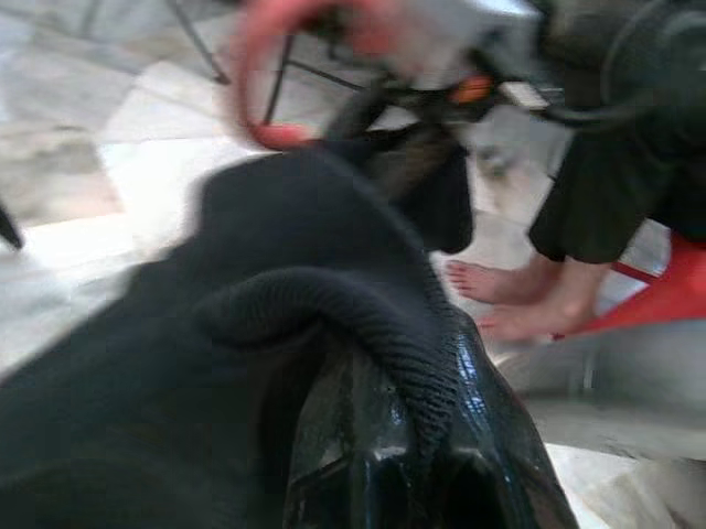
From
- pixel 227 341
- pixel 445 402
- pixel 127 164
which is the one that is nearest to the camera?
pixel 445 402

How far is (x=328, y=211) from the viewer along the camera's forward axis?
0.335ft

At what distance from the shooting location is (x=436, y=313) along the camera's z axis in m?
0.072

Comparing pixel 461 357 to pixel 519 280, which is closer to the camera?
pixel 461 357

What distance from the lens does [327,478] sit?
58 mm

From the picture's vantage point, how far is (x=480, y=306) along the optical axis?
106.2 cm

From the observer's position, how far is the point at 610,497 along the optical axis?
0.849 meters

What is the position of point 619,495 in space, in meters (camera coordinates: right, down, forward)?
(0.509, 0.441, 0.854)

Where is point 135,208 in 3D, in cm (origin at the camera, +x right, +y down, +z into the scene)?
(-48.8, -12.6, 100.1)

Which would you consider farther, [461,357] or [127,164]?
[127,164]

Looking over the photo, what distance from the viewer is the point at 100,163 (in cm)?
105.6

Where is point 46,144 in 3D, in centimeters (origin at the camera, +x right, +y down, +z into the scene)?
(-73.0, -28.7, 106.6)

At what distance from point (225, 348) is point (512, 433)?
0.189 feet

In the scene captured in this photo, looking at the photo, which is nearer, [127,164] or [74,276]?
[74,276]

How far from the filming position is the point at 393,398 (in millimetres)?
61

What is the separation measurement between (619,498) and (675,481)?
13.6 cm

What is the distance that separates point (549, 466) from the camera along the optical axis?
0.064 metres

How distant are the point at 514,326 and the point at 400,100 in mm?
812

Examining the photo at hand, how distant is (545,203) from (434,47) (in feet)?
2.597

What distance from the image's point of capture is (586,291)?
849 millimetres

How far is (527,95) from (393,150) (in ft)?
0.228

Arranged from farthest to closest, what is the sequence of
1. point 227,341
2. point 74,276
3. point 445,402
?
point 74,276
point 227,341
point 445,402

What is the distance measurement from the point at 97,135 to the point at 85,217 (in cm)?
26.2
